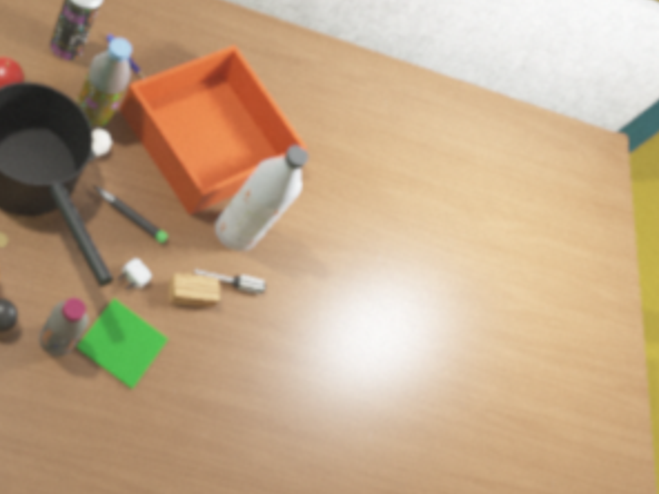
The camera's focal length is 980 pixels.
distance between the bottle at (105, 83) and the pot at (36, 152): 0.15 m
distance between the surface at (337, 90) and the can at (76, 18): 0.50 m
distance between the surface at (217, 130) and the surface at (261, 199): 0.25 m
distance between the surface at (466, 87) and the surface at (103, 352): 0.91 m
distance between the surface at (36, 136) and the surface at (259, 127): 0.38 m
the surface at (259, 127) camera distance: 1.65 m
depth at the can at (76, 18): 1.46 m
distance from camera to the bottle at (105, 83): 1.41 m
